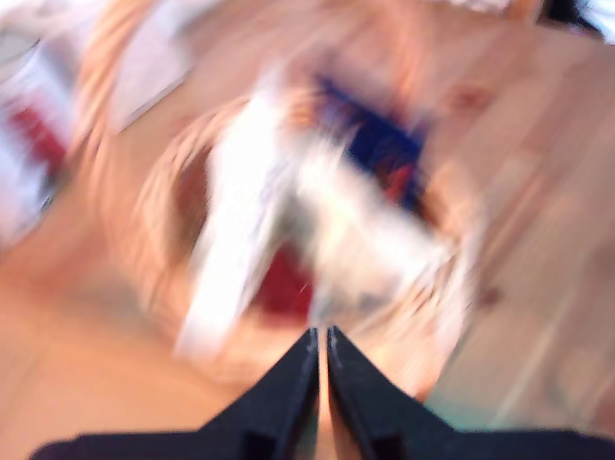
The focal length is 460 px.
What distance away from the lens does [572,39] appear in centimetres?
49.3

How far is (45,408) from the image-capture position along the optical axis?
1.089 ft

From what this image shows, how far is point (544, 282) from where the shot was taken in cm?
33.6

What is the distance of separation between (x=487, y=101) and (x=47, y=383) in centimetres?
45.3

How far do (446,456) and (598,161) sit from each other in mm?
418

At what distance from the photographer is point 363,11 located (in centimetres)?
58.2

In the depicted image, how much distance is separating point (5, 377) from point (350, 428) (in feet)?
1.182

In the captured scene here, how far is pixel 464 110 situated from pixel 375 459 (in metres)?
0.435

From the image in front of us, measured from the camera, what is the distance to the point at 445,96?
0.470m

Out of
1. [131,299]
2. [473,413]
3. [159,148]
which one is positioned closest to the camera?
[473,413]

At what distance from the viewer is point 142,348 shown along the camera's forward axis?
34.9cm

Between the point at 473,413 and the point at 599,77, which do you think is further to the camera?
the point at 599,77

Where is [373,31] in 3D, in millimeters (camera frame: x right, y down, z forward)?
(78, -234, 555)

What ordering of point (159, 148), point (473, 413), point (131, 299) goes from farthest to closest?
point (159, 148) > point (131, 299) > point (473, 413)

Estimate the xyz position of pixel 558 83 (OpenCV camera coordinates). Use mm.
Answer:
(243, -142, 456)

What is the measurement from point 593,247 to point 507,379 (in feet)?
0.417

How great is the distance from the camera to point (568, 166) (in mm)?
395

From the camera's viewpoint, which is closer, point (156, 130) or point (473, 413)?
point (473, 413)

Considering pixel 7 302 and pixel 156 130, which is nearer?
pixel 7 302

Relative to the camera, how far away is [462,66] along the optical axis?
1.620ft

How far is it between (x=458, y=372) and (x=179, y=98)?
41.5 cm

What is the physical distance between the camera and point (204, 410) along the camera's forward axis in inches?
12.38

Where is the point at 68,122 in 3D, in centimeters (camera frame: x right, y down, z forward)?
(-23.8, -10.7, 46.7)
